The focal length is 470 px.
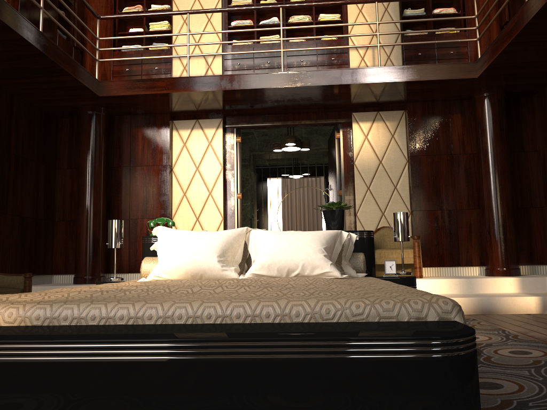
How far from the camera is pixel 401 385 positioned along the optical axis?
2.91 feet

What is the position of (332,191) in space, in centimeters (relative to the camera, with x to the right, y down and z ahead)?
(74, -17, 594)

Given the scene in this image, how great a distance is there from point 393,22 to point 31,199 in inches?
165

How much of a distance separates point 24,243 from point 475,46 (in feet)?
17.7

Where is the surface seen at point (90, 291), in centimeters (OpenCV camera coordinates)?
(-58, 27, 149)

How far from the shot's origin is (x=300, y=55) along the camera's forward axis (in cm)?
561

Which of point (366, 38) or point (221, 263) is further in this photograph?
point (366, 38)

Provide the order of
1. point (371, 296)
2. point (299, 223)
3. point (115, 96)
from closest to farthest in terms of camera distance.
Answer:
point (371, 296), point (115, 96), point (299, 223)

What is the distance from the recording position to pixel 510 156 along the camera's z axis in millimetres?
5125

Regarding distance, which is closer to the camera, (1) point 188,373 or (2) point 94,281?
(1) point 188,373

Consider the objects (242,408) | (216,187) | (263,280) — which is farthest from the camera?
(216,187)

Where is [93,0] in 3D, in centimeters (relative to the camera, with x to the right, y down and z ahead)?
(-223, -254, 589)

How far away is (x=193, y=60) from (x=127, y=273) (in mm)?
2593

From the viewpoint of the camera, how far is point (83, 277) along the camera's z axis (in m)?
4.94

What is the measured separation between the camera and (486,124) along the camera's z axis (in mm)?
4841

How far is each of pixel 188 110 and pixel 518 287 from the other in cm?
385

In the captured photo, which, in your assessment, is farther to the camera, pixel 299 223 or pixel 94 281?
pixel 299 223

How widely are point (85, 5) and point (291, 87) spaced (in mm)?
2224

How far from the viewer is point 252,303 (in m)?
1.19

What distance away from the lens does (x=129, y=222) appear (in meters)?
5.37

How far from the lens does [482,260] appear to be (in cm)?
502

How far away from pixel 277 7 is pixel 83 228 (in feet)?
10.1

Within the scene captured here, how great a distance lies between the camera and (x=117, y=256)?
17.5 ft
